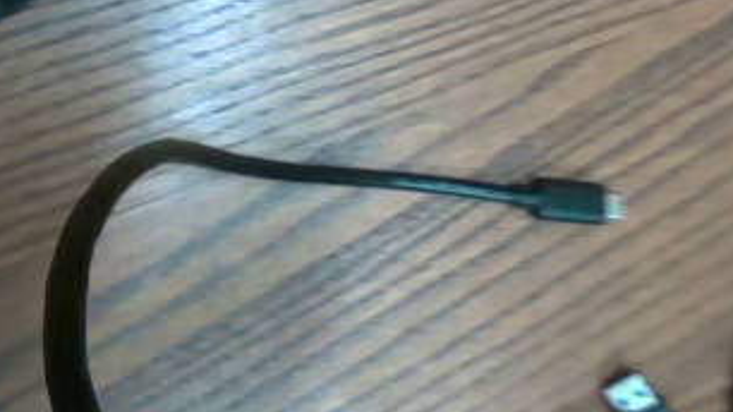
Judging by eye, pixel [97, 317] is 190 mm from the camera.
Judging by eye, pixel [518, 73] is 217 mm from the camera.
Judging by eye, pixel [238, 362] is 203 mm from the camera.
Judging by eye, pixel [185, 293] is 196 mm from the camera.
